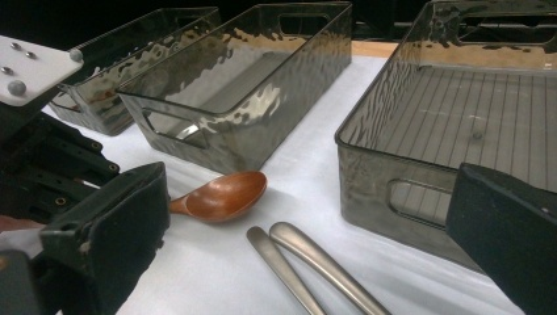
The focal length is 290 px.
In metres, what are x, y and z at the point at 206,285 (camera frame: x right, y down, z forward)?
(-0.049, 0.089, 0.196)

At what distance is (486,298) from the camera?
0.160m

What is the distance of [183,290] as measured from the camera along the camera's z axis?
19.6cm

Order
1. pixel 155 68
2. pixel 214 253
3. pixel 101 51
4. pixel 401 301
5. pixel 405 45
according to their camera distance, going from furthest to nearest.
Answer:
pixel 101 51 > pixel 155 68 > pixel 405 45 > pixel 214 253 > pixel 401 301

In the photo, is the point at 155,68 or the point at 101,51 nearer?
the point at 155,68

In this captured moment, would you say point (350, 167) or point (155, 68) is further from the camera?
point (155, 68)

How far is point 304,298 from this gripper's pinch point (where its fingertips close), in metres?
0.102

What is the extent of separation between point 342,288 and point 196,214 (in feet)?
0.376

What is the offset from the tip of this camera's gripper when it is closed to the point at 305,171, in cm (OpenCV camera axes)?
(1.6, 0.6, 14.8)

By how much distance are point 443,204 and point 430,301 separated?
72 mm

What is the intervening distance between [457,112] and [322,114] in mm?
134

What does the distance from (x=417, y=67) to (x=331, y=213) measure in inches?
8.71

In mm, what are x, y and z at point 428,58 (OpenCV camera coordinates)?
(183, -120, 345)

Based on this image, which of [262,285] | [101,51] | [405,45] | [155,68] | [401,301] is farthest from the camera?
[101,51]

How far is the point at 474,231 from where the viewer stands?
0.242 ft

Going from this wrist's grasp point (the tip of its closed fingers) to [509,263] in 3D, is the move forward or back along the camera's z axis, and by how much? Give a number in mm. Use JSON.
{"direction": "back", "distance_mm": 47}

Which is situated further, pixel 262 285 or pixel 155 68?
pixel 155 68

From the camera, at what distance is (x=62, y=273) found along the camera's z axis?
56mm

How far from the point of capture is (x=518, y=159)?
0.224 metres

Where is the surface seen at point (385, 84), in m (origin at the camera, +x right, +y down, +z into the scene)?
(0.087, -0.058, 0.230)

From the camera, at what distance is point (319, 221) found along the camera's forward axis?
218 mm

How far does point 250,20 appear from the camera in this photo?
424 mm

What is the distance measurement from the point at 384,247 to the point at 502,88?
9.07 inches

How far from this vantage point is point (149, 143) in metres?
0.325

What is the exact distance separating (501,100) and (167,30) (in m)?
0.552

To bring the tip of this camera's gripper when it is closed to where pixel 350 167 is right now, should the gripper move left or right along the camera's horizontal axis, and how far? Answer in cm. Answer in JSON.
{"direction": "right", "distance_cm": 3.4}

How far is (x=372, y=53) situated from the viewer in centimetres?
42.4
